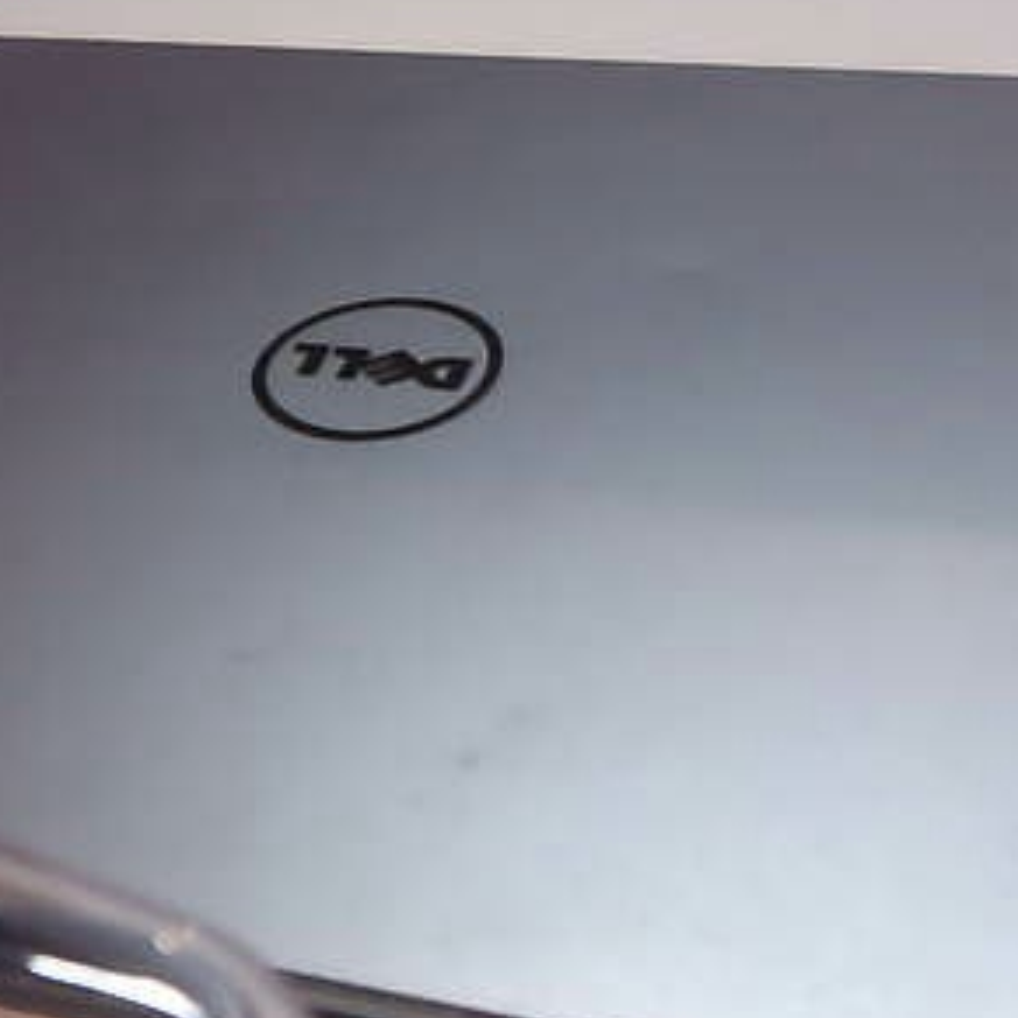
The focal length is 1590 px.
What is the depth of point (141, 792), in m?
0.191
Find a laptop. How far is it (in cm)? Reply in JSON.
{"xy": [816, 617], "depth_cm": 20.3}
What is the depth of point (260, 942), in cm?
17.5
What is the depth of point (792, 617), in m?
0.203
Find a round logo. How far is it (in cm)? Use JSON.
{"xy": [376, 365], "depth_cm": 25.2}
